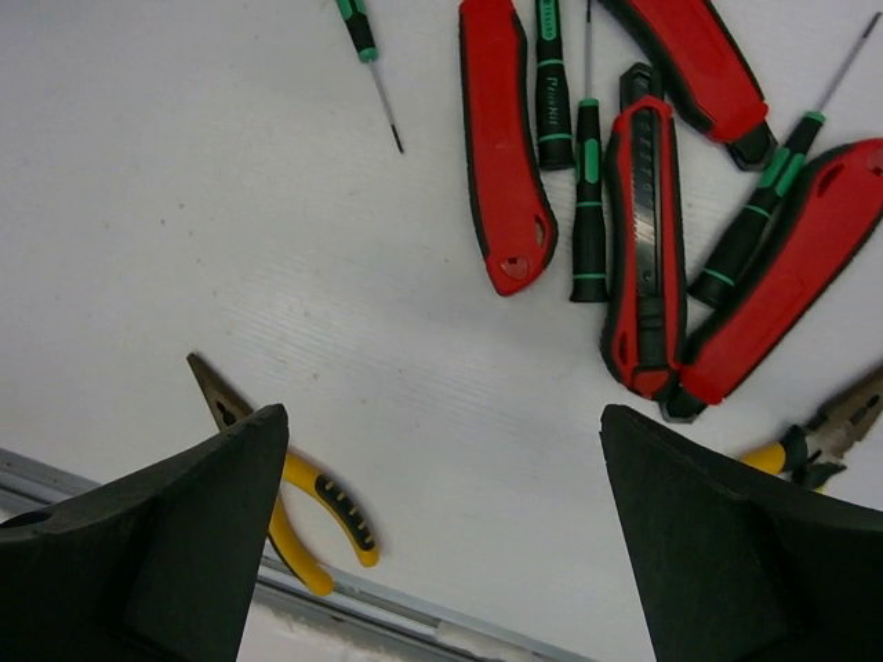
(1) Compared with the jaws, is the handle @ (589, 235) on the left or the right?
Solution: right
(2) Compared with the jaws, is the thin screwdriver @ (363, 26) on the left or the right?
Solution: left
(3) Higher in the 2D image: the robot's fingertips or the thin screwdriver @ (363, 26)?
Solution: the thin screwdriver @ (363, 26)
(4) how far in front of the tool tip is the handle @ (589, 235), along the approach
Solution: roughly 12.7 centimeters
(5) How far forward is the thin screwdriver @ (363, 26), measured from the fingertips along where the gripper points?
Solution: roughly 20.8 centimeters
